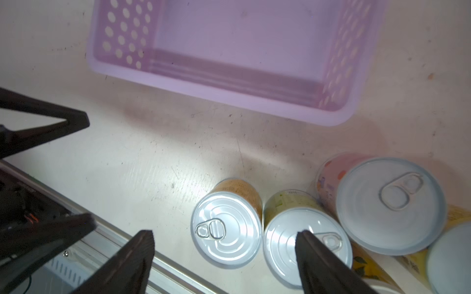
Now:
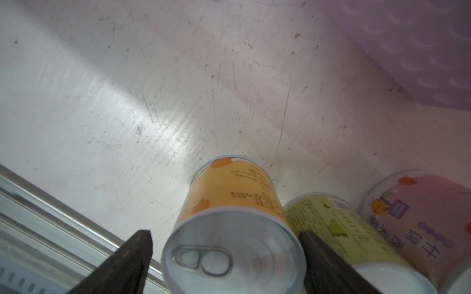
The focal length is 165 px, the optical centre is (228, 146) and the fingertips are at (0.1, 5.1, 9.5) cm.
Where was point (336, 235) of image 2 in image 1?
[277, 206]
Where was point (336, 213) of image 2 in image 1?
[283, 196]
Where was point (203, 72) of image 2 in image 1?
[195, 147]
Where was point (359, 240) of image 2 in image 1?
[287, 204]
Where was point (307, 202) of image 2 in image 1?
[273, 197]
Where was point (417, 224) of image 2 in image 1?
[327, 186]
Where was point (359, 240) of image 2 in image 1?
[287, 203]
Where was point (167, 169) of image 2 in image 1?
[190, 203]
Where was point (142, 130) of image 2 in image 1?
[174, 185]
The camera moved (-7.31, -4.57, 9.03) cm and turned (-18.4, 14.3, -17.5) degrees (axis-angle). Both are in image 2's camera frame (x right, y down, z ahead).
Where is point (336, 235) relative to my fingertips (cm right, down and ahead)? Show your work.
Same point in image 1: (277, 206)
Lens distortion: small
With the camera's turn undone = (277, 206) rotated by (18.4, -14.3, 17.5) degrees = (222, 155)
Shift in x = 222 - 336 = -114 px
Pixels from centre = 222 - 228 = -6 px
Depth = (focal length * move right - pixels from centre * move ahead) / shift = (165 * (-7.31) - (-6) * 9.03) / (-114) = (-1206.15 - (-54.18)) / (-114) = -1151.97 / (-114) = 10.1 cm
Right of the camera ~ 6.6 cm
Down from the camera ~ 5.0 cm
From the fingertips = (right, down, depth) - fingertips = (6.6, 5.0, 10.1) - (0.1, 5.1, 9.5) = (6.5, -0.1, 0.6) cm
Between the fingers? no
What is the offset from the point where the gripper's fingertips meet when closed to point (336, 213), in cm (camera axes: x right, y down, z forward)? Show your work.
Same point in image 1: (283, 196)
Lens distortion: small
With the camera's turn undone = (283, 196) rotated by (18.4, -14.3, 17.5) degrees = (230, 148)
Shift in x = 230 - 336 = -106 px
Pixels from centre = 230 - 228 = 2 px
Depth = (focal length * move right - pixels from centre * move ahead) / shift = (165 * (-7.31) - 2 * 9.03) / (-106) = (-1206.15 - 18.06) / (-106) = -1224.21 / (-106) = 11.5 cm
Right of the camera ~ 7.5 cm
Down from the camera ~ 4.4 cm
From the fingertips = (right, down, depth) - fingertips = (7.5, 4.4, 11.5) - (0.1, 5.1, 9.5) = (7.4, -0.7, 2.0) cm
Between the fingers? no
